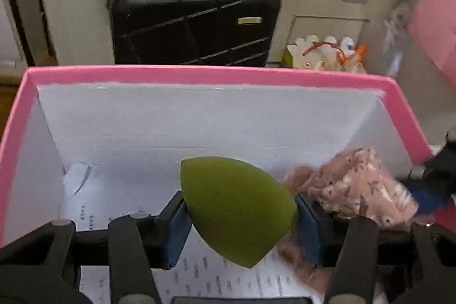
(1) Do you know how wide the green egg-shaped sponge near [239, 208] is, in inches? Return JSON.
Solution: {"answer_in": 2.0}
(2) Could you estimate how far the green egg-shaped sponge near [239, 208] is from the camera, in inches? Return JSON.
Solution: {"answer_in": 5.3}
